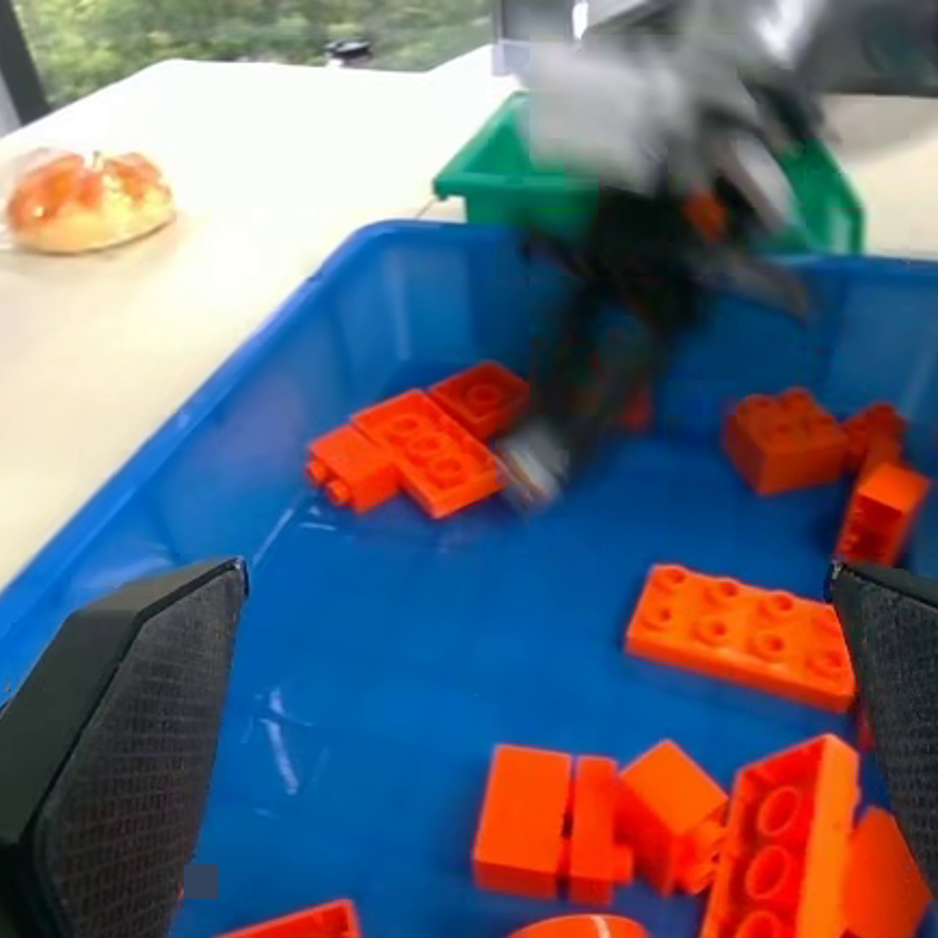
[request] need width of the orange brick at (673, 800)
In cm, please.
[reply] 2 cm.
[request] The green bin or the orange brick at (673, 800), farther from camera?
[reply] The green bin.
[request] What's the span of the orange brick at (673, 800) along its longest direction? In cm, please.
[reply] 3 cm.
